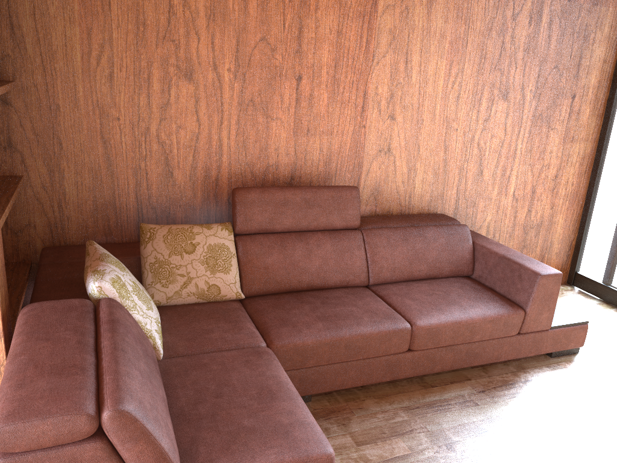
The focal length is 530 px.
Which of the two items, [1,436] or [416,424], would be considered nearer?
[1,436]

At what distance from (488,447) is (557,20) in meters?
2.36

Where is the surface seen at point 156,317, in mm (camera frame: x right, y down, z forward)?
(-577, 298, 1922)

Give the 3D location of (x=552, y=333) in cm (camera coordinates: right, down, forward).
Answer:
(114, 48, 259)

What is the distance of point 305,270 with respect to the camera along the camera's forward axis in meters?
2.45

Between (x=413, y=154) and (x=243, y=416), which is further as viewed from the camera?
(x=413, y=154)

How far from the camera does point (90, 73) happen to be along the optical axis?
7.23 feet

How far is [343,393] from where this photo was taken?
225cm

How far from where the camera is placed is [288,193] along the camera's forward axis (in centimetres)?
247

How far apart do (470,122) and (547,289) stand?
1.04 m

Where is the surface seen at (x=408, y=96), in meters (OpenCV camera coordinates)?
(0.48, -0.72, 2.79)

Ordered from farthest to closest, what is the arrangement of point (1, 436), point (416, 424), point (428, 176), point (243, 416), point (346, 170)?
point (428, 176), point (346, 170), point (416, 424), point (243, 416), point (1, 436)

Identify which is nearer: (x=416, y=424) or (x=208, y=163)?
(x=416, y=424)

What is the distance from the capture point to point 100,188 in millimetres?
2356

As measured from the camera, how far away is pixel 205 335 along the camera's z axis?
1990mm

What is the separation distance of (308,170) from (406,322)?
0.93 m

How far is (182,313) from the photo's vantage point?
2144mm

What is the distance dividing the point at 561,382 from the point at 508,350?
0.87 feet

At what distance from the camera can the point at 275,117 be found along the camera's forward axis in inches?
101

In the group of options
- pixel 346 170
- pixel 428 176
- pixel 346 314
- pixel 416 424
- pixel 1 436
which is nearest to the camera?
pixel 1 436

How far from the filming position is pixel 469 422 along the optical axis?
6.94ft

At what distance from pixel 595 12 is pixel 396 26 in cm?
132

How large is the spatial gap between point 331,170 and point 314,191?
28cm
